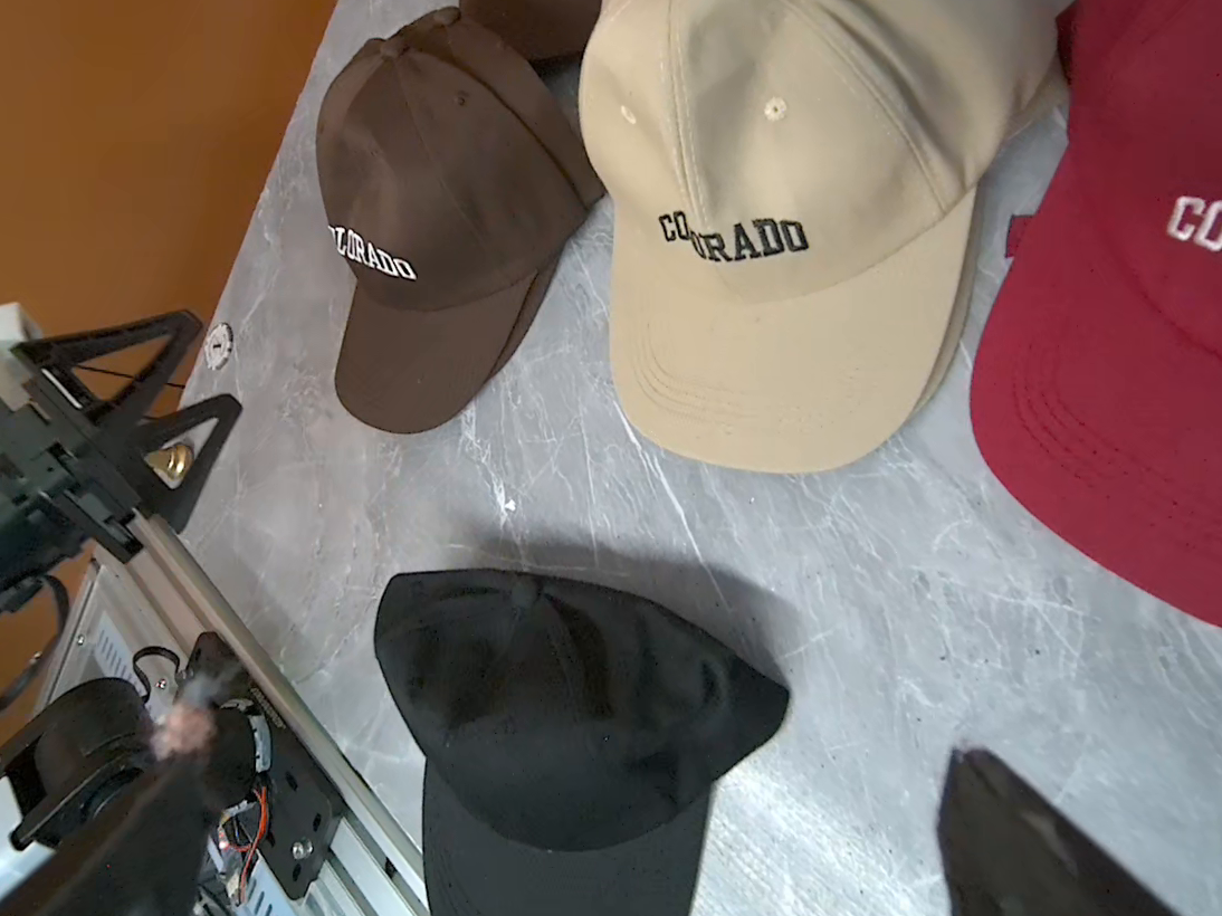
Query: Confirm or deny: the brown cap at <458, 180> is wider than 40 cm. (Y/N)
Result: N
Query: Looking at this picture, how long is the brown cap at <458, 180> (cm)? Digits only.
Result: 24.7
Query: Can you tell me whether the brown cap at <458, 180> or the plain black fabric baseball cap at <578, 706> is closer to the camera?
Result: plain black fabric baseball cap
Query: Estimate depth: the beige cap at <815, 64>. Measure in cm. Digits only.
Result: 28.9
